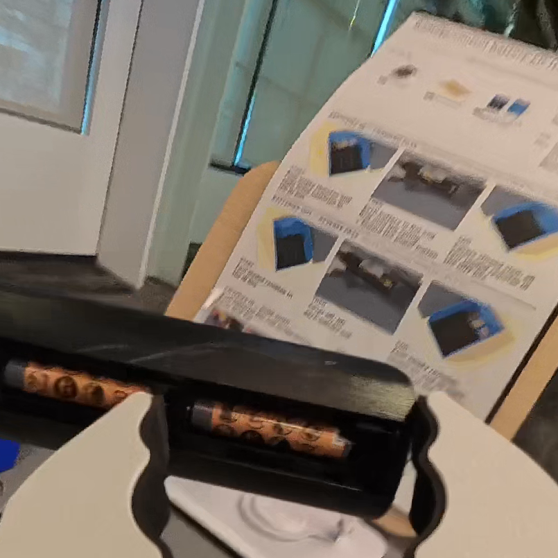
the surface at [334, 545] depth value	54 cm
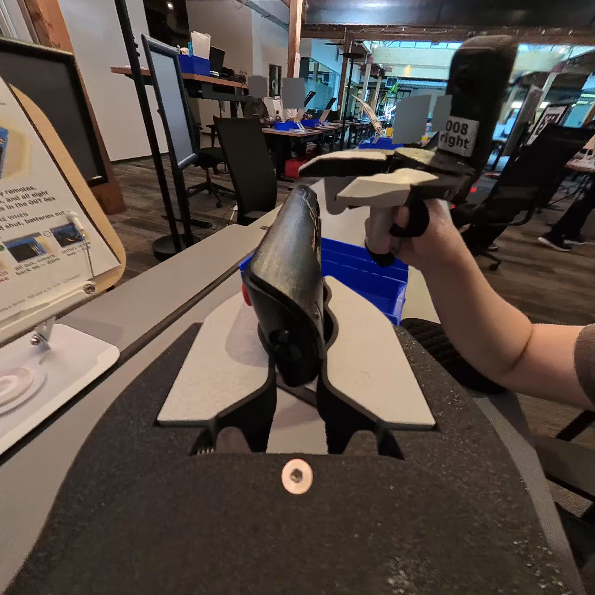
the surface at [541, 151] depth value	153 cm
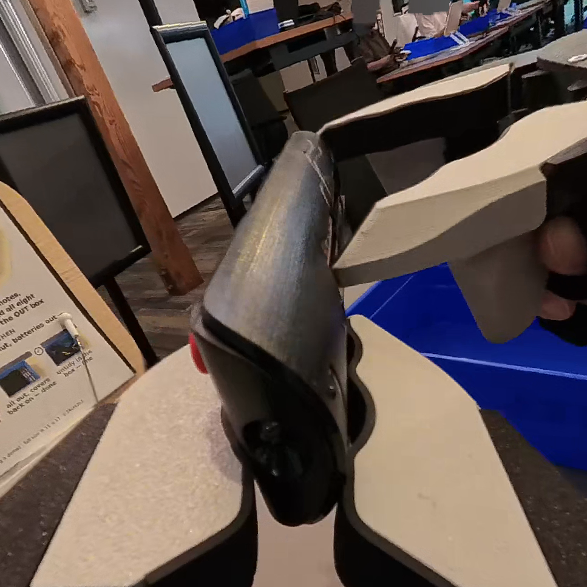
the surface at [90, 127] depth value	98 cm
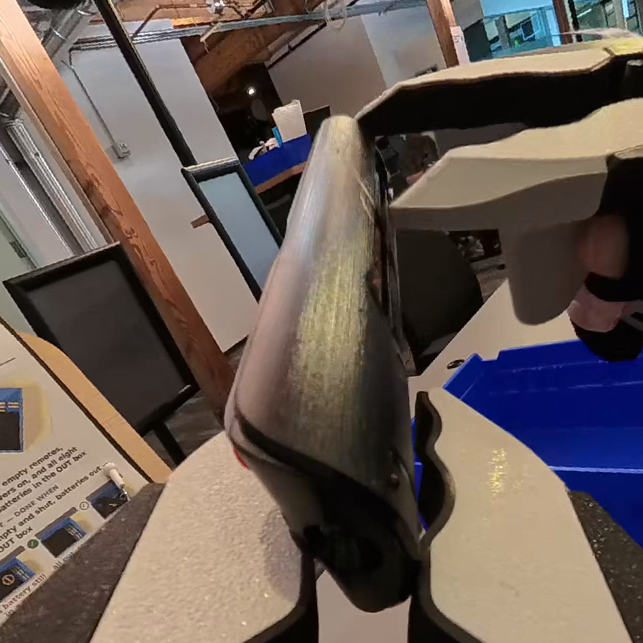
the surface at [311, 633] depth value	7 cm
